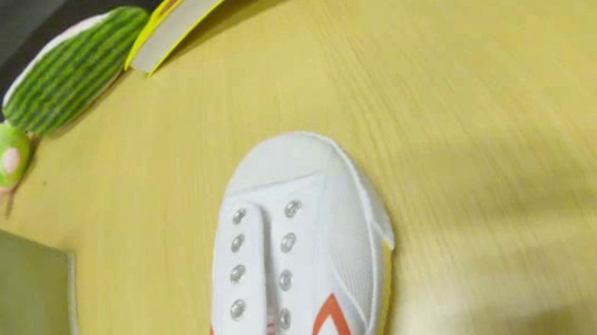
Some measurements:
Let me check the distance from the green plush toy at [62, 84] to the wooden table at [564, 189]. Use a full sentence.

The direct distance between the green plush toy at [62, 84] and the wooden table at [564, 189] works out to 60.4 centimetres.

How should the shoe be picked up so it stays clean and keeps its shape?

Grip it gently by the sides with clean fingers, without crushing the canvas.

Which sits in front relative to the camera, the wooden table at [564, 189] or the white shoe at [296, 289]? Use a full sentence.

Depth-wise, of the wooden table at [564, 189] and the white shoe at [296, 289], the nearer is the white shoe.

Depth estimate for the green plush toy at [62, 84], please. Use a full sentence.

In this image, the depth of the green plush toy at [62, 84] is roughly 45.7 centimetres.

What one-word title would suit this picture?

Sneaker

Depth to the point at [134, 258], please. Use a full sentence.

The point at [134, 258] is at a depth of 29.0 centimetres.

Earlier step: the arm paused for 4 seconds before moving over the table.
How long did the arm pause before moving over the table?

The arm paused for 4 seconds.

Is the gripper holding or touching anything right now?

Nothing that can be seen

